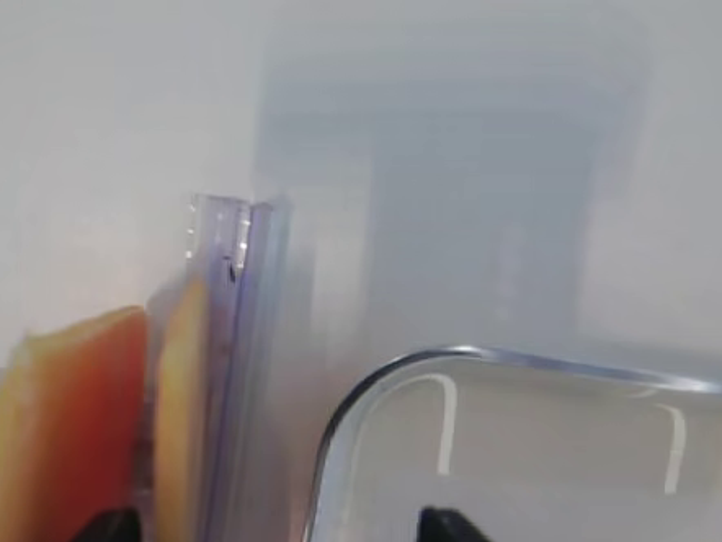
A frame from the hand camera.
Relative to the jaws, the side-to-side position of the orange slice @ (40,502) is 1.3 in left.
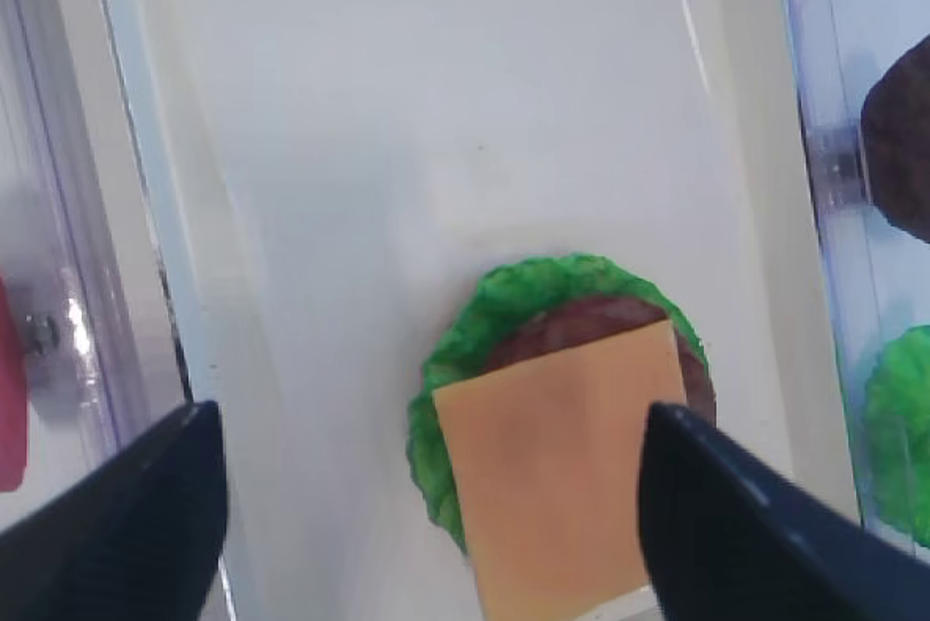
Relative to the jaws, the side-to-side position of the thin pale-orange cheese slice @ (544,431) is 1.4 in right.
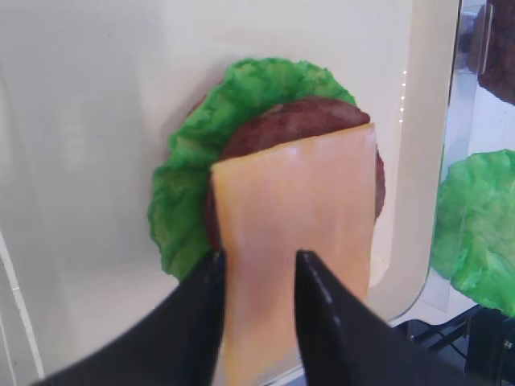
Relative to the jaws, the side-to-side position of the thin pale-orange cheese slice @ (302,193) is 0.6 in right.
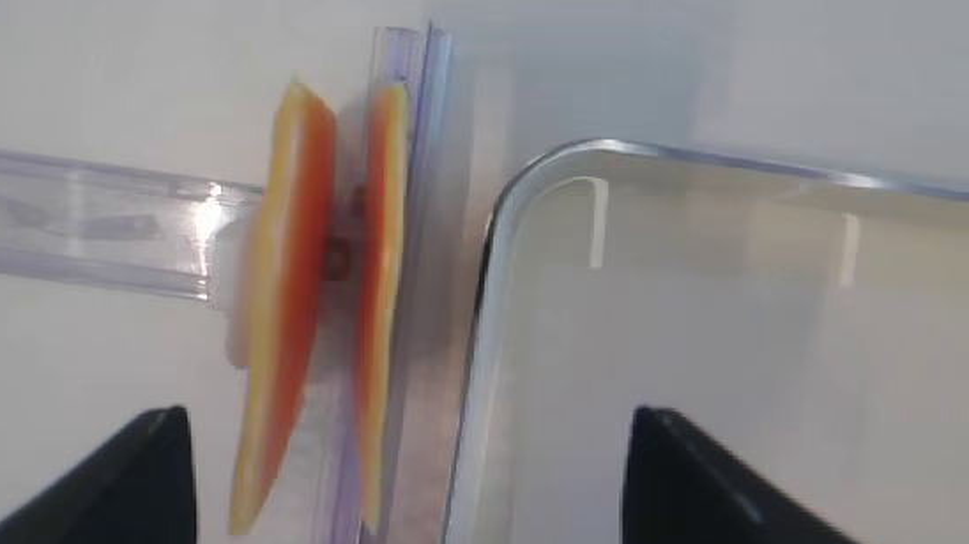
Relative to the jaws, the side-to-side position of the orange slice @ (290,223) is 0.8 in left.
